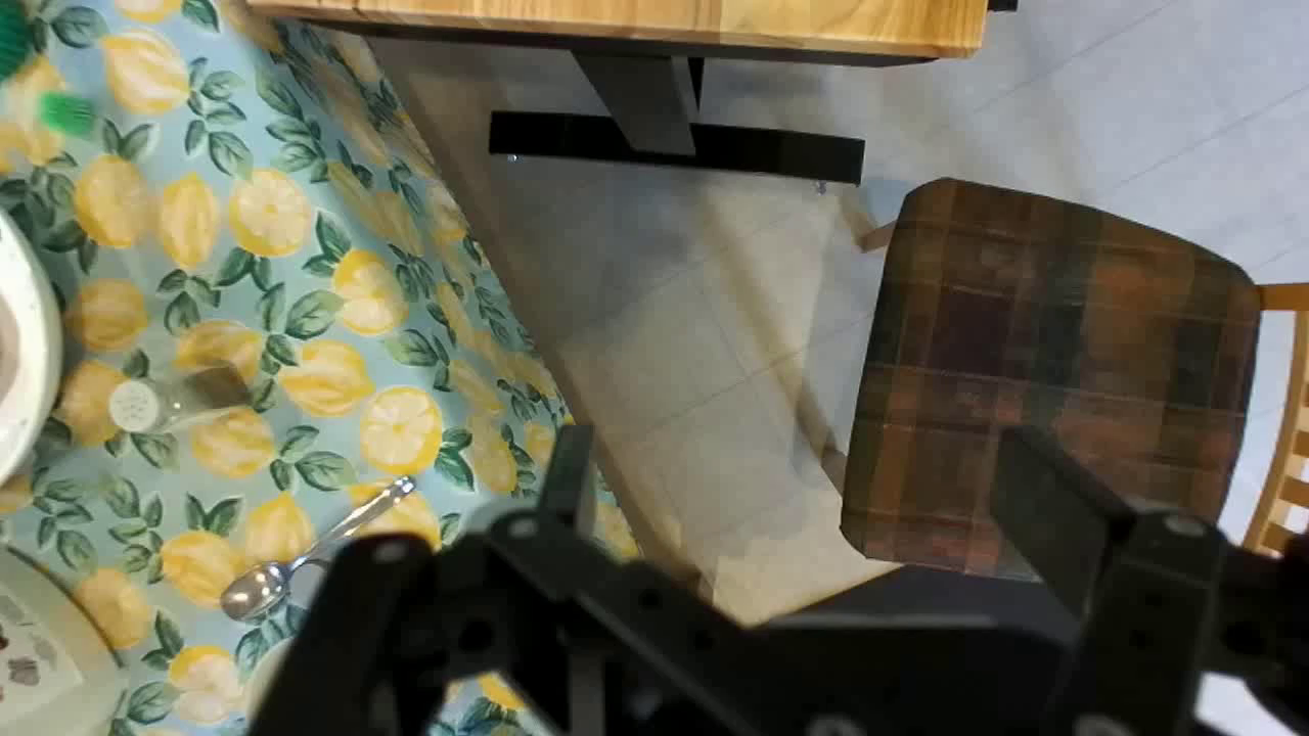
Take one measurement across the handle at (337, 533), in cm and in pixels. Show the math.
True size ≈ 14.1 cm
Edges: (289, 569), (412, 479)
Apparent size = √((412 - 289)² + (569 - 479)²) = 152 px
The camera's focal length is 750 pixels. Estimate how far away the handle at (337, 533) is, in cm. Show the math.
Depth = focal length · true size / apparent size = 750 · 14.1 / 152 = 69.6 cm
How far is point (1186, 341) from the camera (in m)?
0.874
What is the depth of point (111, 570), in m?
0.694
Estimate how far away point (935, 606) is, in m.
1.385
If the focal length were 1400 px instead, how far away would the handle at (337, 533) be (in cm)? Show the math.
Depth = focal length · true size / apparent size = 1400 · 14.1 / 152 = 129.9 cm
